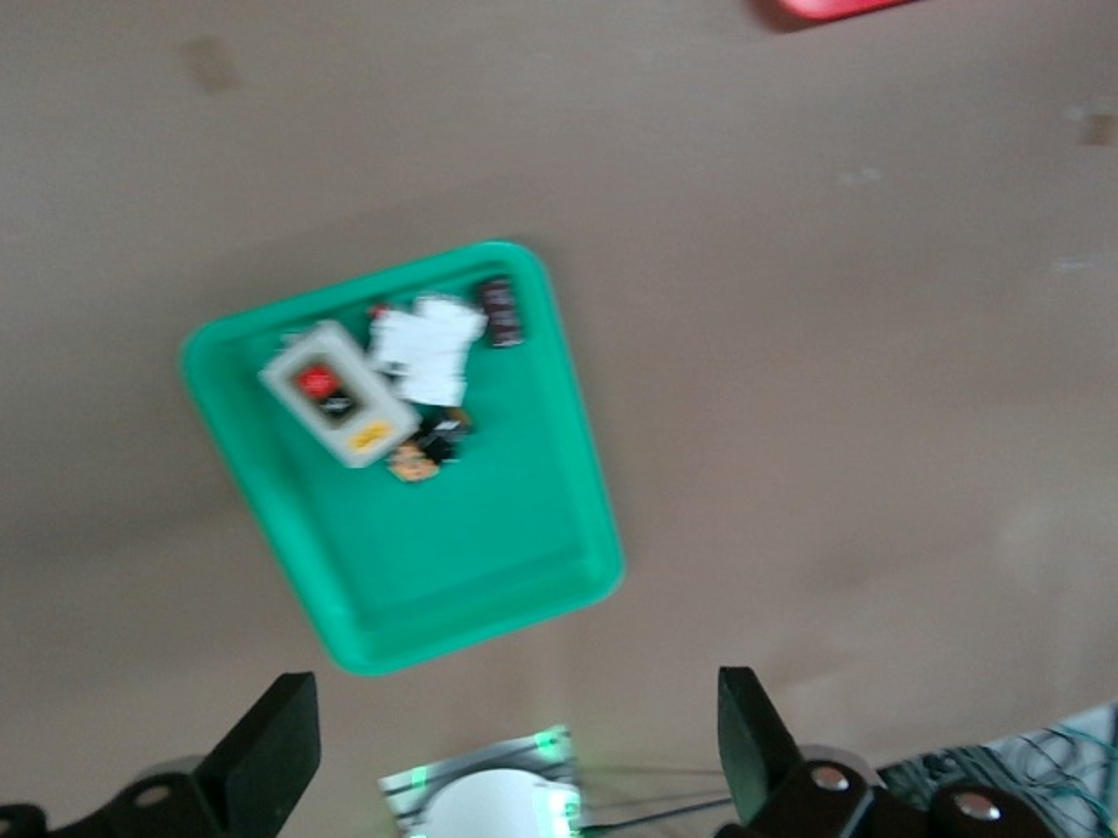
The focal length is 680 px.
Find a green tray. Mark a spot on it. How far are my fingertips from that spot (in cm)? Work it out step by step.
Where the fingertips would meet: pixel (522, 682), depth ~ 16.4 cm
Green tray: pixel (406, 571), depth ~ 59.4 cm
Forward = object depth - fingertip depth = 59.4 - 16.4 = 43.0 cm
Right of the fingertips ~ -12.9 cm
Down from the fingertips ~ 6.5 cm
Straight-line distance = sqrt(forward**2 + right**2 + down**2) = sqrt(43.0**2 + (-12.9)**2 + 6.5**2) = 45.4 cm
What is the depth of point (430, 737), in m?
0.673
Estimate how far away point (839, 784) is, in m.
0.101
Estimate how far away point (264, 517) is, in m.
0.520
